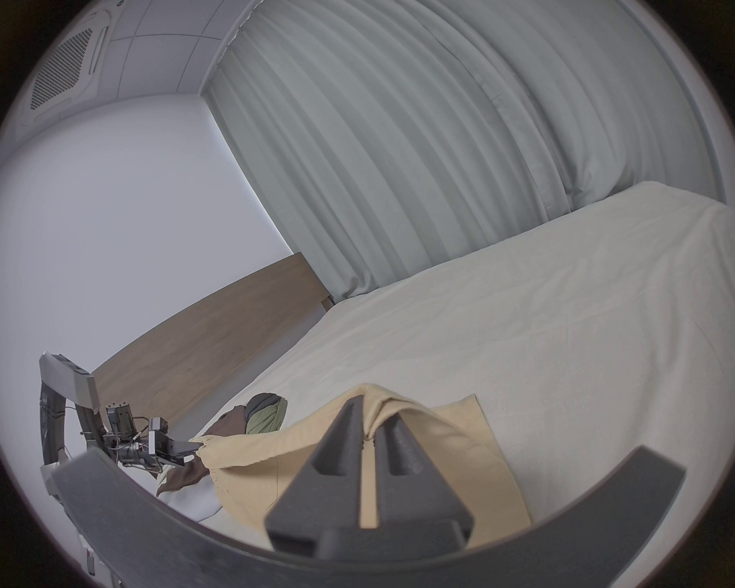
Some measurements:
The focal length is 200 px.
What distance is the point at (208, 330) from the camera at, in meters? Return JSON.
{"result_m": 0.818}
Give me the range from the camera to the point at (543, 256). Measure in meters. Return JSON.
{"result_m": 0.451}
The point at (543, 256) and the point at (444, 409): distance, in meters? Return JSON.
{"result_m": 0.524}
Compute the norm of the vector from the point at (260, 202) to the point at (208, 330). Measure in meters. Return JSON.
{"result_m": 0.981}
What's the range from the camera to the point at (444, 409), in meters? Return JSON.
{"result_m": 0.249}
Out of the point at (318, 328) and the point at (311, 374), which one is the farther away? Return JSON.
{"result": "point at (318, 328)"}
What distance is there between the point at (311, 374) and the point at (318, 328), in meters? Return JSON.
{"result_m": 0.496}
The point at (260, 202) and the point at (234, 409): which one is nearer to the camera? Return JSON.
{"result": "point at (234, 409)"}
